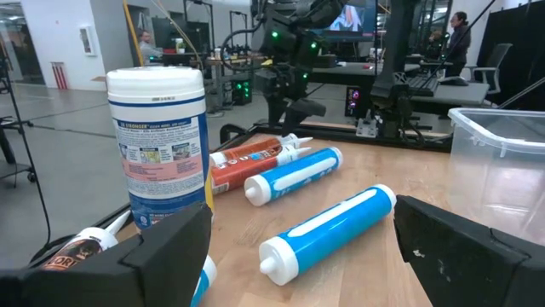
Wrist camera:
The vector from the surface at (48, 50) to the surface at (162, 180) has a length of 7201 millimetres.
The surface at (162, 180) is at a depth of 275 millimetres.
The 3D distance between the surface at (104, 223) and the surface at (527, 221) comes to 532 millimetres.
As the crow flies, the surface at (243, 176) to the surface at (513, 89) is 4986 millimetres.
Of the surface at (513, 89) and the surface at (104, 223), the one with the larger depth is the surface at (513, 89).
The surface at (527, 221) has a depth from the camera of 314 millimetres.
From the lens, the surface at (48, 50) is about 5508 millimetres away.
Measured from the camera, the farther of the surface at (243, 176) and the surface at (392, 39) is the surface at (392, 39).
